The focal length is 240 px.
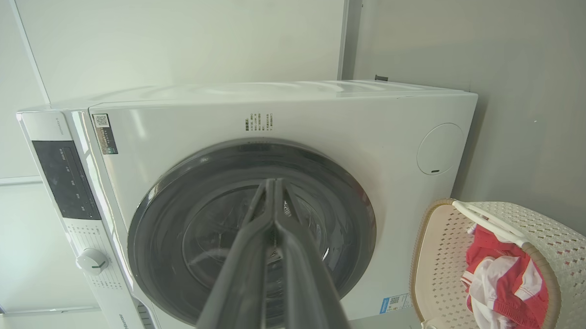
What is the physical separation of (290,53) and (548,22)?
76.8 cm

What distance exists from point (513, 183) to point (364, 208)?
267mm

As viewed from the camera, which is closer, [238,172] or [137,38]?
[238,172]

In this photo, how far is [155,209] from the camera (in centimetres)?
41.9

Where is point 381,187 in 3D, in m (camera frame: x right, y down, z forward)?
(0.185, 0.049, 0.507)

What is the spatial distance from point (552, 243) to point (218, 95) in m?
0.57

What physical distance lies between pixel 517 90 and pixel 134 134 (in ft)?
2.18

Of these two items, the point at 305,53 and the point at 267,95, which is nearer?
the point at 267,95

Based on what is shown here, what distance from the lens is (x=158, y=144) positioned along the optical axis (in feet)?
1.34

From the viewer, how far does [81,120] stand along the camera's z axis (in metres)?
0.39

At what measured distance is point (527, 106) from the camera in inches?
16.34

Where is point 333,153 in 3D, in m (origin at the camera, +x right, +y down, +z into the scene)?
(0.076, -0.020, 0.465)

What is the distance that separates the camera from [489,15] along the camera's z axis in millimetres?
483

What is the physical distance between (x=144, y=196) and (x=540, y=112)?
0.68 meters

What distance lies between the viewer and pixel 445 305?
49.4 centimetres

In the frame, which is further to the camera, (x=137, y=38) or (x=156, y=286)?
(x=137, y=38)

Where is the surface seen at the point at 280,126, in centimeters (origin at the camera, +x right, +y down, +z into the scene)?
(-2.3, -6.6, 43.5)

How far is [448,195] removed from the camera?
21.15 inches

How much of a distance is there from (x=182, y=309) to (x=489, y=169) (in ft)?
2.33

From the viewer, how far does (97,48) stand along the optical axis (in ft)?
2.83

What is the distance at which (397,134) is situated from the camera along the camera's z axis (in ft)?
1.55
